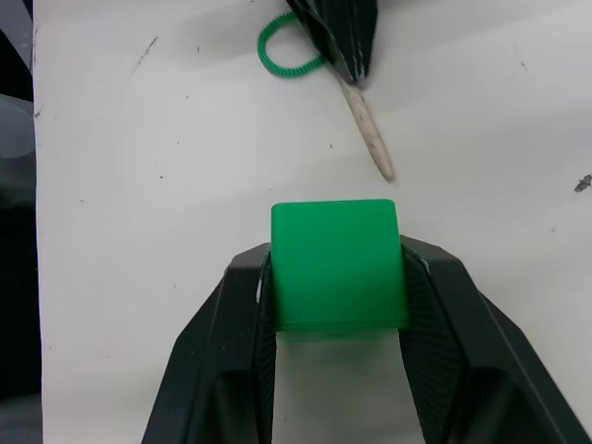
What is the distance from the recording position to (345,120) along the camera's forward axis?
127 mm

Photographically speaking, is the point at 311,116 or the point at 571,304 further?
the point at 311,116

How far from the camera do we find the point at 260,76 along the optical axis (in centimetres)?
13.6

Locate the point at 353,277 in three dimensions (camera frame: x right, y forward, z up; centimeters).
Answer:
(1.2, 8.0, -1.1)

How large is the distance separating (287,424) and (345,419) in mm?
14

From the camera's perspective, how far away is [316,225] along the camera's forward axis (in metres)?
0.085

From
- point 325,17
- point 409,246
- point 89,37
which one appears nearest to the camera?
point 409,246

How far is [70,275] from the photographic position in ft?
0.380

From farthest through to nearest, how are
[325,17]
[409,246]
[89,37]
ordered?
1. [89,37]
2. [325,17]
3. [409,246]

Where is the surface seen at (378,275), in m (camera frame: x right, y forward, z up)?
(0.017, 0.080, -0.011)

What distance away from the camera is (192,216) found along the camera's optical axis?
0.119 m

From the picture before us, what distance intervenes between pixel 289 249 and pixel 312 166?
0.149 ft

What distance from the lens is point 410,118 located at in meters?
0.125

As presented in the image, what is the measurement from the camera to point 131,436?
99 millimetres

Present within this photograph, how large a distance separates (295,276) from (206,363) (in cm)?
2.7

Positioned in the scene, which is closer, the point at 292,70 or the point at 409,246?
the point at 409,246

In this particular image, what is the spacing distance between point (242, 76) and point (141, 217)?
2.37 inches

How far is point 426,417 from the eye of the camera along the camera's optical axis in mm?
73

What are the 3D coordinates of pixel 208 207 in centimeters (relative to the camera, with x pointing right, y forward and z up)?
(-2.7, 12.0, 0.5)

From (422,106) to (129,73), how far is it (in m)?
0.105

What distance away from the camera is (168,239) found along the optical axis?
0.385ft

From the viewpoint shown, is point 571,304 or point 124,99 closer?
point 571,304

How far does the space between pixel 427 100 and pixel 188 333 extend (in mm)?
104
